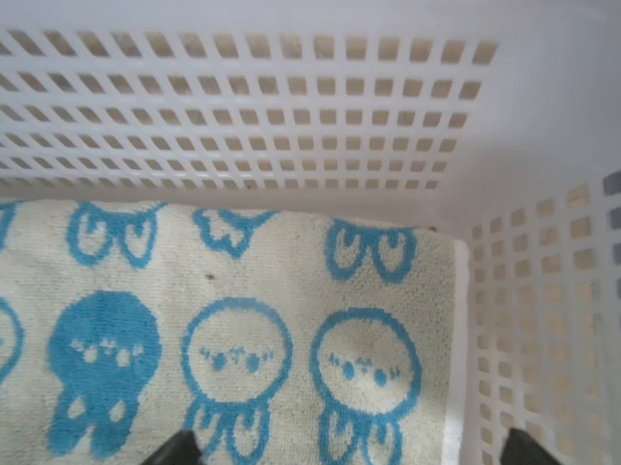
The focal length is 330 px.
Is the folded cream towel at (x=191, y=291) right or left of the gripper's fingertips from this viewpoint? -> left
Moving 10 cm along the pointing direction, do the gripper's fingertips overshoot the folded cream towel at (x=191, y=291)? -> yes
